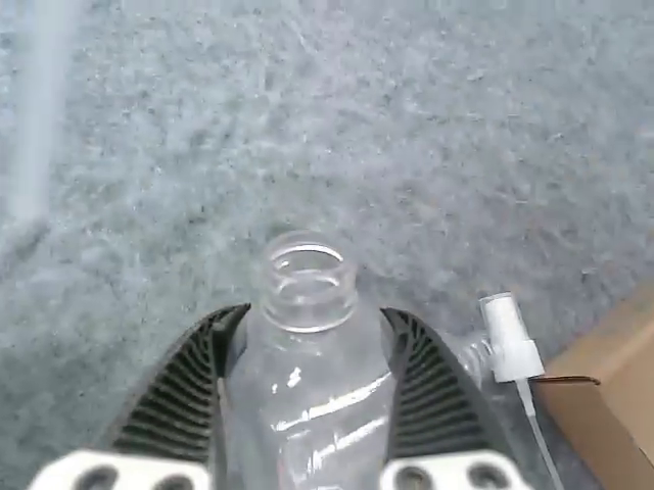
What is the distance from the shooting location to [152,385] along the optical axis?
0.095 metres

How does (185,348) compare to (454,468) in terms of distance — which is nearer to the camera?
(454,468)

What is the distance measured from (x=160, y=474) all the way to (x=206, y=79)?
23.6 centimetres

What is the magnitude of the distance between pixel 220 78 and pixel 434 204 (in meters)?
0.142

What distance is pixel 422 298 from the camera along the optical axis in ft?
0.788

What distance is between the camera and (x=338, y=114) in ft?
0.875

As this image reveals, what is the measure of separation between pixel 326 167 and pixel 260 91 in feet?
0.198

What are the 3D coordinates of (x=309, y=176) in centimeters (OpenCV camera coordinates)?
(-1.5, -3.8, 25.3)

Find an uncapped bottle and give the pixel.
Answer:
(307,393)

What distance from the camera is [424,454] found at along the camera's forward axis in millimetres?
81

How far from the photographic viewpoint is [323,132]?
0.262 m

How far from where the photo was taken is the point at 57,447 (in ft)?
0.663

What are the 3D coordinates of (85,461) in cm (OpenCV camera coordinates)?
(-4.0, 3.5, 7.4)

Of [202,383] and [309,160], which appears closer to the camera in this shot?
[202,383]

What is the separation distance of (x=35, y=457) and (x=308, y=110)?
21.6 centimetres

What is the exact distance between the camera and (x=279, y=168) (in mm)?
252

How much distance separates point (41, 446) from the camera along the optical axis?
0.662 feet
